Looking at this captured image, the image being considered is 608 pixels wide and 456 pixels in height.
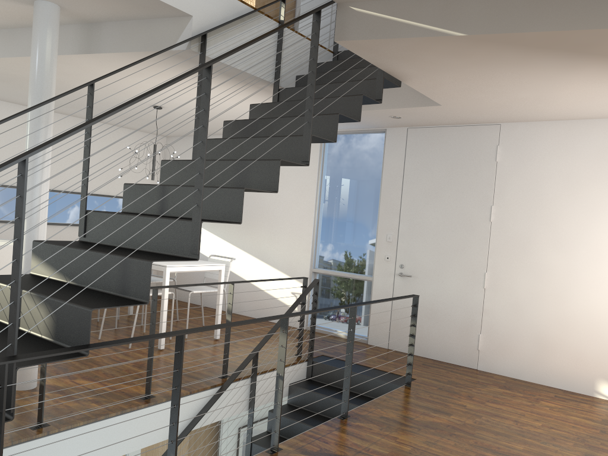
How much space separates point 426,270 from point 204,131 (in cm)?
329

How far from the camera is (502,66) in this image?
3.10m

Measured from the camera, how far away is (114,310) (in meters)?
6.06

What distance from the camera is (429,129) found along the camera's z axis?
5.01 m

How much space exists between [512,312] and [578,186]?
117cm

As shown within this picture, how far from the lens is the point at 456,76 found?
337 centimetres

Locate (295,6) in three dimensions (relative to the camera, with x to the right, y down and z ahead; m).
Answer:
(-0.07, -1.86, 4.16)

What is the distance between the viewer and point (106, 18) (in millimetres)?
3419

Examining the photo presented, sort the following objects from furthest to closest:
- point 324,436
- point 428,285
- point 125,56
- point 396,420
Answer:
1. point 428,285
2. point 125,56
3. point 396,420
4. point 324,436

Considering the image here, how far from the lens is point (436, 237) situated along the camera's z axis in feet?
16.3

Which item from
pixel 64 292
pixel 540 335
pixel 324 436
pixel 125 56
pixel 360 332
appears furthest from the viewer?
pixel 360 332

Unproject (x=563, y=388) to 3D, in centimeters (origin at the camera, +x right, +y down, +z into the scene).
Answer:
(212, 120, 430)

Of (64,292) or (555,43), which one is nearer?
(64,292)

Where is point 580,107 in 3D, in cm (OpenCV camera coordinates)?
(204, -99, 388)

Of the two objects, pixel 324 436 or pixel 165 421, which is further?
pixel 165 421

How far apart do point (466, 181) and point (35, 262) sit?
3627 mm

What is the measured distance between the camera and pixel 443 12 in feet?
8.83

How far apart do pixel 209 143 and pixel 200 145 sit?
3.49ft

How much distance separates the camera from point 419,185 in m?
5.06

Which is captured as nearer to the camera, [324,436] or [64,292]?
[64,292]

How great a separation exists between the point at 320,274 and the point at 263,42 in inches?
110

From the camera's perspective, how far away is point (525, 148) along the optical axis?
450cm

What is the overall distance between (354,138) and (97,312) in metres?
3.42
